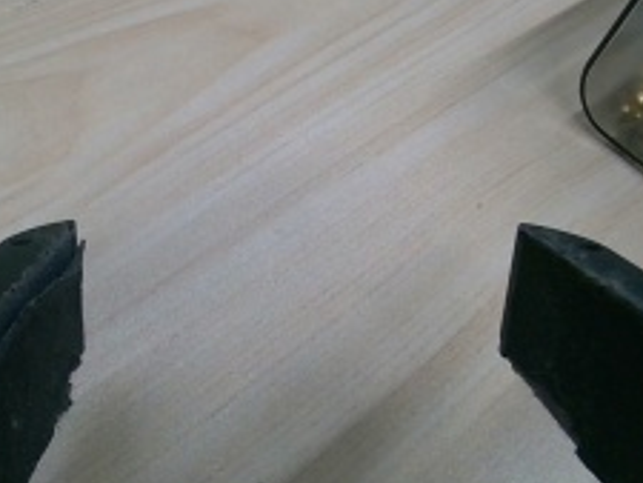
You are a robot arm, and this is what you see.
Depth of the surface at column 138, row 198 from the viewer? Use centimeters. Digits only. 13.9
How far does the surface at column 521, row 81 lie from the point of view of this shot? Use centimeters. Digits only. 18.6
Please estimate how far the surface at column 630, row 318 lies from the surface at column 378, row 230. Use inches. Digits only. 2.9
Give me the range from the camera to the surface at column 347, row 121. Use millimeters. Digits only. 164
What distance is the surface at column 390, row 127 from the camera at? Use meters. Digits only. 0.166
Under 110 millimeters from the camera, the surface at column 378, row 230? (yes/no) no
